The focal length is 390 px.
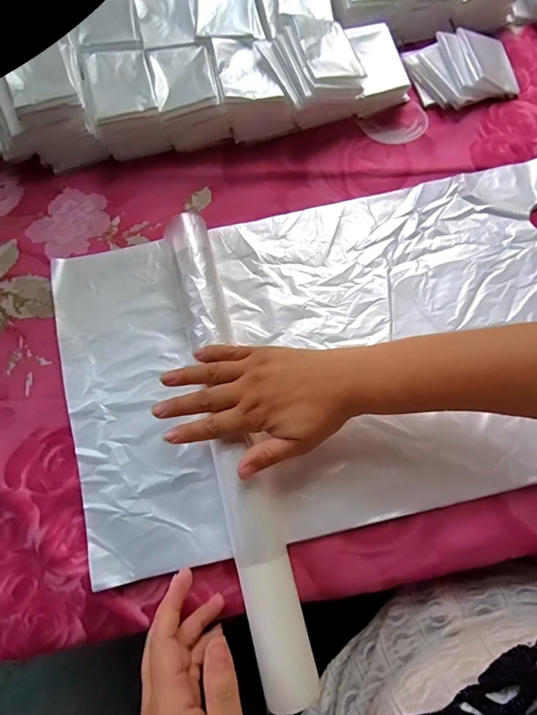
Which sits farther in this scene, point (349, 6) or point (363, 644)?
point (349, 6)

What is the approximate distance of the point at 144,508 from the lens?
12.95 inches

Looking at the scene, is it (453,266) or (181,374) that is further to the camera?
(453,266)

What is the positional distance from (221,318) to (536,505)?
1.003ft

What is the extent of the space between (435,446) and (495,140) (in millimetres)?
339

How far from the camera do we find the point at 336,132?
444mm

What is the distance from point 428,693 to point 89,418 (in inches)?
12.98

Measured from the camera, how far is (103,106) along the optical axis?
0.393m

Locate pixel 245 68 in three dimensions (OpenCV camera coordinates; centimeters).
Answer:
(-2.4, -30.2, 41.2)

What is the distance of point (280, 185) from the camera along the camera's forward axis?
1.386 ft

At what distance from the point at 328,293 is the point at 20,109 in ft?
1.163

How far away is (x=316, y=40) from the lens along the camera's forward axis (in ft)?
1.356

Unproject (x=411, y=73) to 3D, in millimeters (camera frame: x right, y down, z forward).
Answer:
(163, -323, 449)

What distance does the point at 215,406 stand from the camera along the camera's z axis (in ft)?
0.992

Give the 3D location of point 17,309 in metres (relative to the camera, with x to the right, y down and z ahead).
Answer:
(-0.246, -0.048, 0.388)

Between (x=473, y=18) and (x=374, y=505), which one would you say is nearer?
(x=374, y=505)

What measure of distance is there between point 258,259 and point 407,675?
14.39 inches

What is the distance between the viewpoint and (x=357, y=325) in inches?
14.67

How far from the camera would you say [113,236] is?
412mm

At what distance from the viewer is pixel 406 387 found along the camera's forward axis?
269 mm

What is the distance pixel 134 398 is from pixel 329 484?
0.187 metres

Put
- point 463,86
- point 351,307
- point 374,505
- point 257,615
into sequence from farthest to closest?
point 463,86, point 351,307, point 374,505, point 257,615

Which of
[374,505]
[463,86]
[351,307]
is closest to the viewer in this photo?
[374,505]
